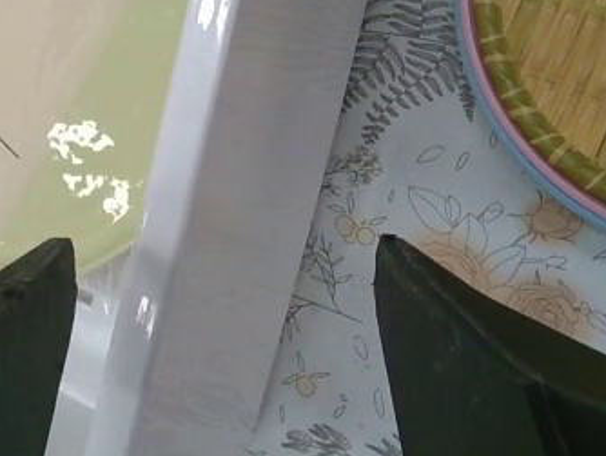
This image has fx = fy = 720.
<question>How far does the point at (291, 447) lie from the point of view of this shot?
Options: 360.2 cm | 75.2 cm | 164.6 cm | 34.4 cm</question>
<answer>34.4 cm</answer>
<question>What depth would a depth sensor at the camera report for the point at (189, 362)?
Options: 10.4 cm | 20.5 cm | 40.3 cm</question>
<answer>20.5 cm</answer>
<question>In this image, which is closer: the point at (438, 213) or the point at (89, 44)?
Options: the point at (438, 213) | the point at (89, 44)</question>
<answer>the point at (89, 44)</answer>
